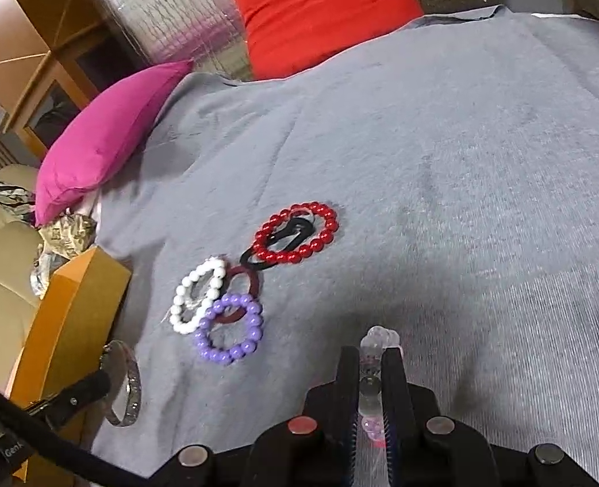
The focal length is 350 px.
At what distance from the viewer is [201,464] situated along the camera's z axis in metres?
0.062

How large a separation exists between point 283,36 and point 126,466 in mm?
804

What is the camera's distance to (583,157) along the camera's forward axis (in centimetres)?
18.2

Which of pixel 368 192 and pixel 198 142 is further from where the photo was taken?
pixel 198 142

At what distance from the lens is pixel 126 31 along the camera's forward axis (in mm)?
872

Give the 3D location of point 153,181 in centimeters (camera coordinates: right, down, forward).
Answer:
(-27.9, -11.7, 62.4)

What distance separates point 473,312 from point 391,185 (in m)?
0.126

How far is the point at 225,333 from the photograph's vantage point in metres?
0.254

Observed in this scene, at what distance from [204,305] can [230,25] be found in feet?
3.011

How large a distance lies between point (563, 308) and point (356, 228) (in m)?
0.150

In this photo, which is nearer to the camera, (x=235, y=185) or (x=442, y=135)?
(x=442, y=135)

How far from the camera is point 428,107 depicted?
1.010 ft

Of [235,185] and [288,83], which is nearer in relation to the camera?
[235,185]

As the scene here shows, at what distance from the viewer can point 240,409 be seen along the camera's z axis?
0.207 metres

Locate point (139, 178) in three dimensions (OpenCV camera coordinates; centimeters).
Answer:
(-32.0, -12.9, 64.1)

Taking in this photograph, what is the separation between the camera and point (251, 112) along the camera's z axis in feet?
1.833

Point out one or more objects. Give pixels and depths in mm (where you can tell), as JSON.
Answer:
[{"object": "clear pink bead bracelet", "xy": [379, 337]}, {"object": "grey-covered bed", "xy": [532, 180], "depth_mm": 196}]

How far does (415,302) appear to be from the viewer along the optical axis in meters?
0.190
